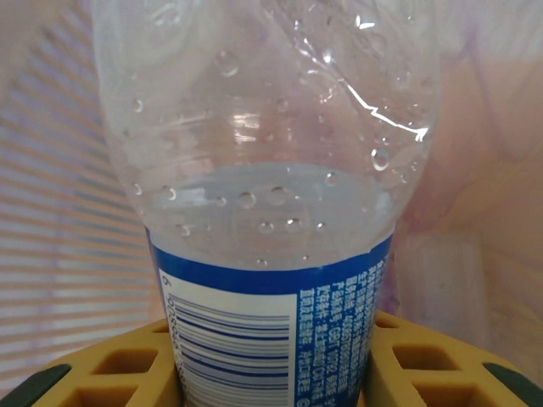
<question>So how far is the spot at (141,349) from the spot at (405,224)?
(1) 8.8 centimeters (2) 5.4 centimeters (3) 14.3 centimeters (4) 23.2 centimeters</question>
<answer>4</answer>
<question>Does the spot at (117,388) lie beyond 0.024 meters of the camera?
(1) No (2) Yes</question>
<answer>2</answer>
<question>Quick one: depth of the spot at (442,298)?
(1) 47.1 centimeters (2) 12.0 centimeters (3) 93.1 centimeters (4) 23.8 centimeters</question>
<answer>4</answer>
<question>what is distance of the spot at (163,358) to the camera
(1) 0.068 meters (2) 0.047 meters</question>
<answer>1</answer>
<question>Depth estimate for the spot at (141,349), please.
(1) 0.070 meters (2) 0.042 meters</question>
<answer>1</answer>
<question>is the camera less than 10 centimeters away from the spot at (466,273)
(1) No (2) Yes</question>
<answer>1</answer>
